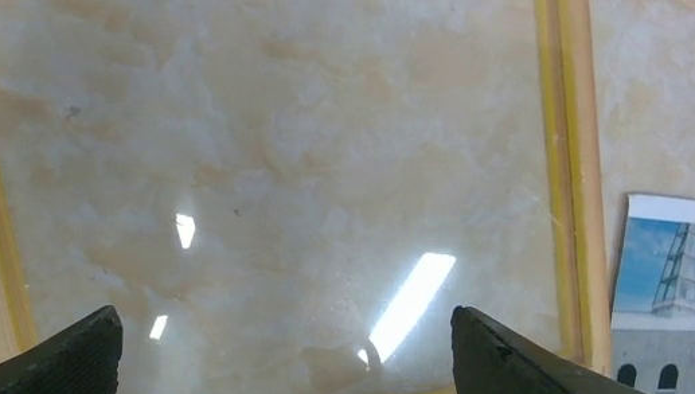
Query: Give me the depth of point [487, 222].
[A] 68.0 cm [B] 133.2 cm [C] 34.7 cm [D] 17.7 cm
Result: C
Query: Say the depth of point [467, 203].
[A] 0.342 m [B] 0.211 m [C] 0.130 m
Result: A
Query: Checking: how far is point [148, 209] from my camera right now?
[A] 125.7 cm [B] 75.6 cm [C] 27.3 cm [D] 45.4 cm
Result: C
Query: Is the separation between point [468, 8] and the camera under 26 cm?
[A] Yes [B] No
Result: B
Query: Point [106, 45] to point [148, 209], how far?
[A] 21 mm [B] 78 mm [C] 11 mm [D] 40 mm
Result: B
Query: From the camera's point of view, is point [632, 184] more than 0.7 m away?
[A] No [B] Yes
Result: A
